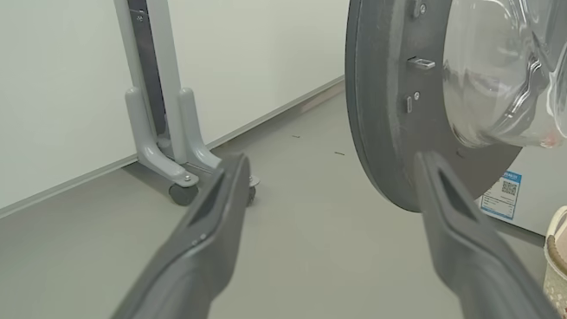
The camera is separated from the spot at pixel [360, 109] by 35 cm.
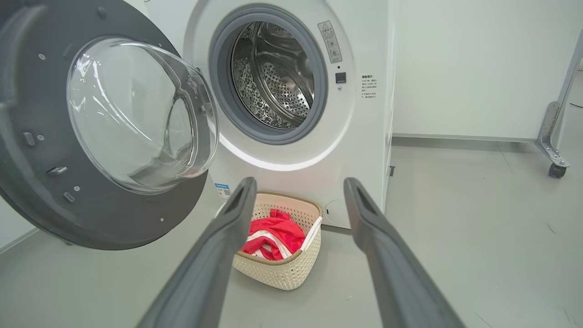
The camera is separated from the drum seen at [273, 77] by 82 cm.
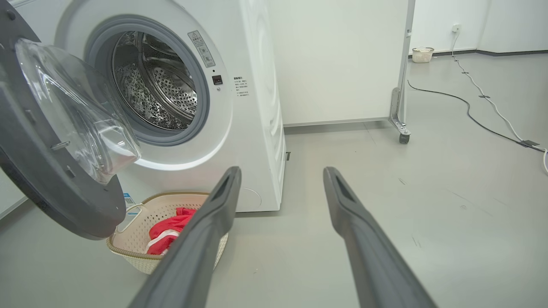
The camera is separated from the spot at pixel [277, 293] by 47 cm.
